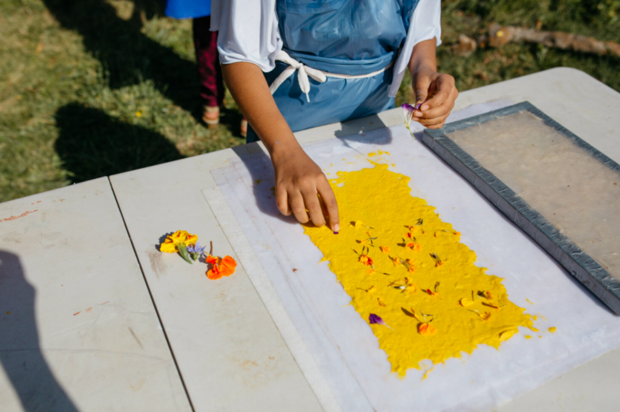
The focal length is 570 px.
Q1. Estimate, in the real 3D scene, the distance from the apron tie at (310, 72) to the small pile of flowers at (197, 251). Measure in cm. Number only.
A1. 49.2

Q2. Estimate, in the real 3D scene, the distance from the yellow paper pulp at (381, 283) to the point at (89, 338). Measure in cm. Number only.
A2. 45.3

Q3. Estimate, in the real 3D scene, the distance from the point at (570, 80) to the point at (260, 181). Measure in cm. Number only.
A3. 83.1

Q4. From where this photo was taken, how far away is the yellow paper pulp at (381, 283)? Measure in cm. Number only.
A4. 91.6

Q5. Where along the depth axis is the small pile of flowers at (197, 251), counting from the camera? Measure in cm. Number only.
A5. 93.5

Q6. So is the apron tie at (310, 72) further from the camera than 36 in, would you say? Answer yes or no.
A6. Yes.

